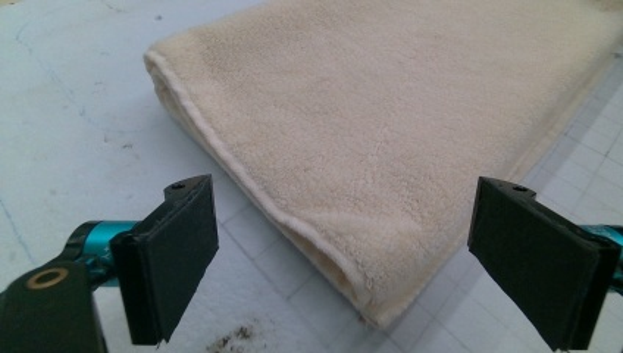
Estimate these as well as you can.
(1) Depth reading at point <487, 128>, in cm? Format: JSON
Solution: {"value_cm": 16.7}
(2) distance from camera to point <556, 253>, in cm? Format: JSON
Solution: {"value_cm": 7.0}
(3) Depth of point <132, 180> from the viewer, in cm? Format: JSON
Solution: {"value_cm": 16.5}
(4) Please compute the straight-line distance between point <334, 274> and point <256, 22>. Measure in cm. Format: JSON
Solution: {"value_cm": 15.4}
